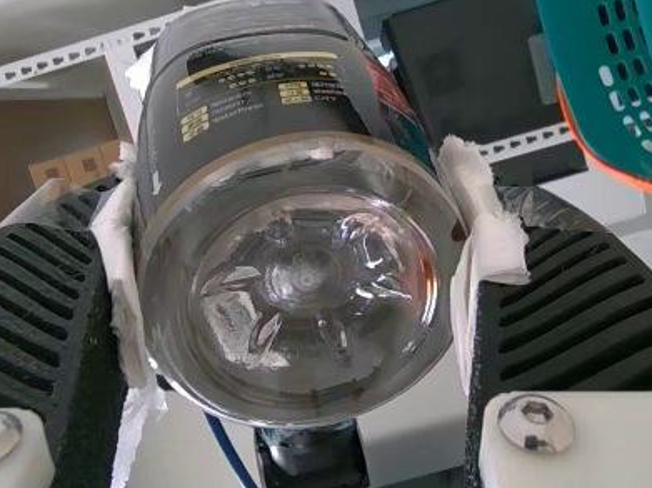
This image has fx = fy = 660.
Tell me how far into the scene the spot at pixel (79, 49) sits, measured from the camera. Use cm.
Its depth is about 111.0 cm.
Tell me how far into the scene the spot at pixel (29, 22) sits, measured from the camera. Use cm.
Its depth is about 129.1 cm.
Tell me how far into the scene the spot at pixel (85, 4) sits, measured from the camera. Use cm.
Its depth is about 125.8 cm.
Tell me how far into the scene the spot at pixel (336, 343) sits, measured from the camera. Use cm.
Its depth is about 11.5 cm.
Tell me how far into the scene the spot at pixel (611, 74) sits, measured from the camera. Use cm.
Its depth is about 70.3 cm.
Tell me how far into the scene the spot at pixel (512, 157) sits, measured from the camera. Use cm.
Its depth is about 110.1 cm.
